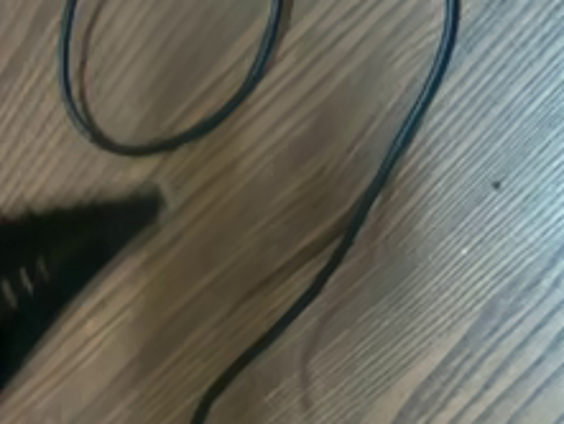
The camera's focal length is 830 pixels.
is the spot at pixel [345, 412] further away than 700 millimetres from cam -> Nope
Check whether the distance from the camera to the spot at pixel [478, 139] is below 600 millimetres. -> Yep
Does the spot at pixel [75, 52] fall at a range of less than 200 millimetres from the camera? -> Nope
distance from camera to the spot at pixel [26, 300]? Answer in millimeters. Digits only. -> 221
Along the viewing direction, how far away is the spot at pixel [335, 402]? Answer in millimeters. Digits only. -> 359
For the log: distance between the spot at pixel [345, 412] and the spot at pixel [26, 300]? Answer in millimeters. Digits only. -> 175
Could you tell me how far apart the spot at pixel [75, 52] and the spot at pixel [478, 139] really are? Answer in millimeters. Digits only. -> 222
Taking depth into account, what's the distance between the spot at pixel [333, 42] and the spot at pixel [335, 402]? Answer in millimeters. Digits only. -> 155
